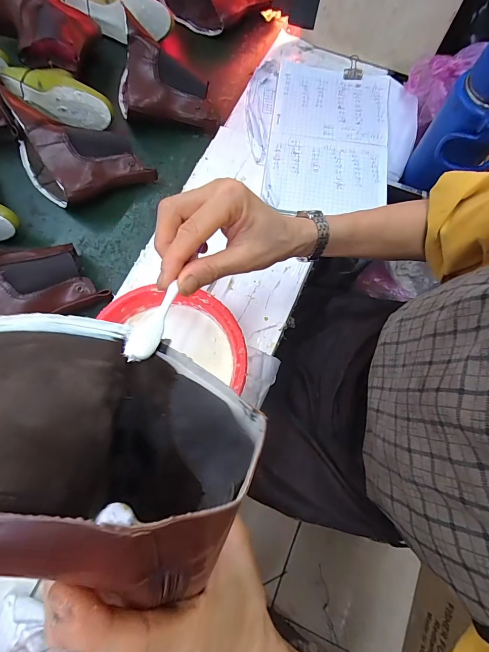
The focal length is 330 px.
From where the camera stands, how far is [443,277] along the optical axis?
1.255 ft

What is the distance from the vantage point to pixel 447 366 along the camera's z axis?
8.67 inches

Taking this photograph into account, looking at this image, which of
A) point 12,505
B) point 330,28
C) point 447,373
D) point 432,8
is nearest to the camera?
point 12,505

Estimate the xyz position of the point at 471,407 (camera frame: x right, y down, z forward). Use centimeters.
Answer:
(13.0, 4.6, 18.8)

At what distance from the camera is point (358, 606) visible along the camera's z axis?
41.00 inches

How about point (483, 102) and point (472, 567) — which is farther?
point (483, 102)

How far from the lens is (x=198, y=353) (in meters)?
0.418

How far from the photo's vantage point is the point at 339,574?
1.065 metres

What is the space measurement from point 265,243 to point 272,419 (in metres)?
0.323

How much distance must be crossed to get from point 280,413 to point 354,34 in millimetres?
686

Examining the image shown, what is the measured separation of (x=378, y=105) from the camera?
0.578 m

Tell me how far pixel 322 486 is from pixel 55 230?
580 mm

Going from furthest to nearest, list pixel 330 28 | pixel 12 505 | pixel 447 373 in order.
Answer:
pixel 330 28
pixel 447 373
pixel 12 505

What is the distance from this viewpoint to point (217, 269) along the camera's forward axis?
0.252 meters

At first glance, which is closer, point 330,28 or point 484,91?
point 484,91

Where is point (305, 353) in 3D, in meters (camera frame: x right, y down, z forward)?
(0.097, 0.042, 0.517)

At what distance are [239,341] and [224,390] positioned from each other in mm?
181

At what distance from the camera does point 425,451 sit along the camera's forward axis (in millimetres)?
228

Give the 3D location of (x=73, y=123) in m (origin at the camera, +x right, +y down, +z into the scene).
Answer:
(-0.313, -0.372, 0.582)

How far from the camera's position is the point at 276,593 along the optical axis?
1025 millimetres

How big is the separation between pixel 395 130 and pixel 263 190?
0.279 metres

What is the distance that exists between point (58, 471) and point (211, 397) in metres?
0.091
